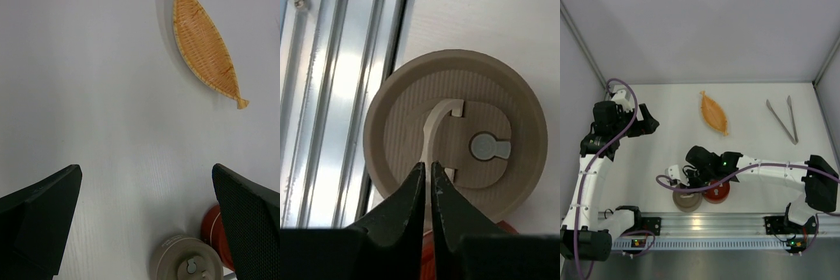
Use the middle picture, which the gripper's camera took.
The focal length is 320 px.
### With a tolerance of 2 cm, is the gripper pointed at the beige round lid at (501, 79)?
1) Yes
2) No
2

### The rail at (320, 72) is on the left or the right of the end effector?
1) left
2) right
1

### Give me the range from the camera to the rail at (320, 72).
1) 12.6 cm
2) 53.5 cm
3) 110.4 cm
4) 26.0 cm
4

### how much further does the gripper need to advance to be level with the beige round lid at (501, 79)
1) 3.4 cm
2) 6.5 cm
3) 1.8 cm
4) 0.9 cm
2

